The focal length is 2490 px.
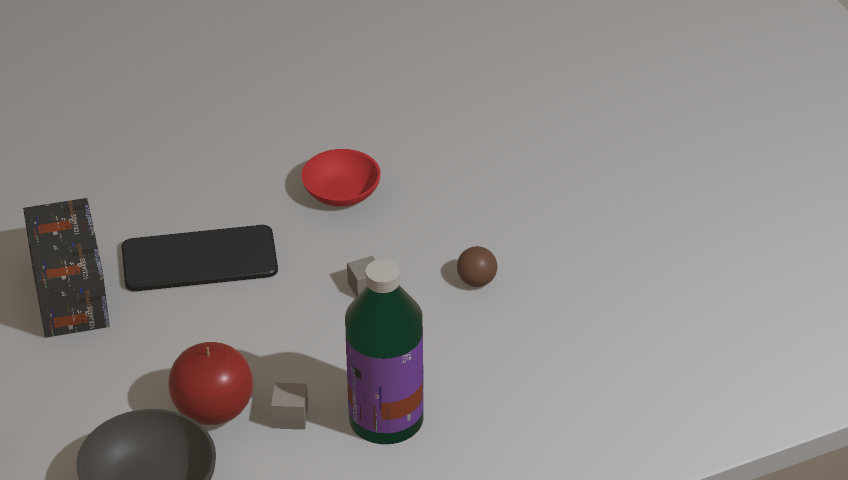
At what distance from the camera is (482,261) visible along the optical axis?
2416mm

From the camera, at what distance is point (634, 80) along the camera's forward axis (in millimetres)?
2682

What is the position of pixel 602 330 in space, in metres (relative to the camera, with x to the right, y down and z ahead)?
(0.172, 0.087, 2.396)

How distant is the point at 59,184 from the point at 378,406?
0.499m

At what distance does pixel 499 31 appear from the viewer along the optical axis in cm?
274.8

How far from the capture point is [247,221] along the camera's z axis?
2.517 meters

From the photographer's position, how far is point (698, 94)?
104.85 inches

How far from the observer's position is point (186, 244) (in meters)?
2.479

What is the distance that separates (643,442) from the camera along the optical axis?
2.286m

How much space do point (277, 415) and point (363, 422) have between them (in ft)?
0.265

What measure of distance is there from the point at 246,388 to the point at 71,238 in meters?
0.248

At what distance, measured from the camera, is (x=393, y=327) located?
7.212 feet

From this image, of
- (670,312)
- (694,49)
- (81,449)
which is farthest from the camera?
(694,49)

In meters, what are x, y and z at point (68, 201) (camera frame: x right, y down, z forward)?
(-0.346, -0.038, 2.427)

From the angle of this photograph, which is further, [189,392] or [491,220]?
[491,220]

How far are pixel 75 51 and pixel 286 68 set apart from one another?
23.5 cm

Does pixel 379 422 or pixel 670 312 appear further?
pixel 670 312
